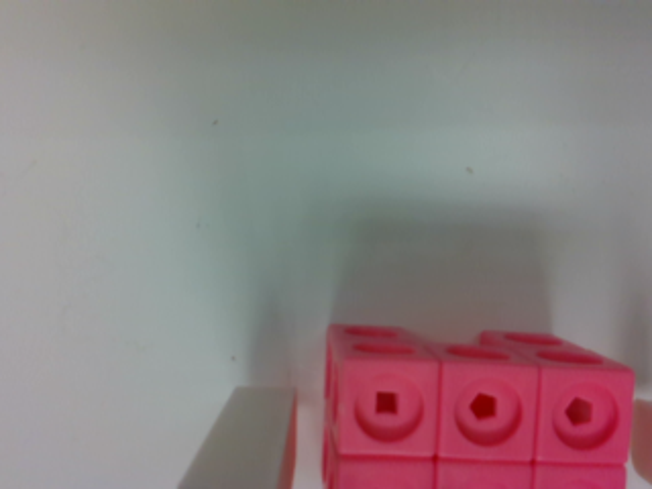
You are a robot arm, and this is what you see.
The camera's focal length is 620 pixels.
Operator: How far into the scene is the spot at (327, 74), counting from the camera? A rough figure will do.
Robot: It's roughly 156mm from the lens.
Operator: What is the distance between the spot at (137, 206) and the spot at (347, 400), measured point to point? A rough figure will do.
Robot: Around 72mm, point to point.
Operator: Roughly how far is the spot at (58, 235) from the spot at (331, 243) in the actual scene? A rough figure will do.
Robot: That's roughly 67mm.
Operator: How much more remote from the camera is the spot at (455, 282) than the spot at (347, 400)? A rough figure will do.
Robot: 39mm farther.
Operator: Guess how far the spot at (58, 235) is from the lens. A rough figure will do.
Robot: Approximately 154mm.
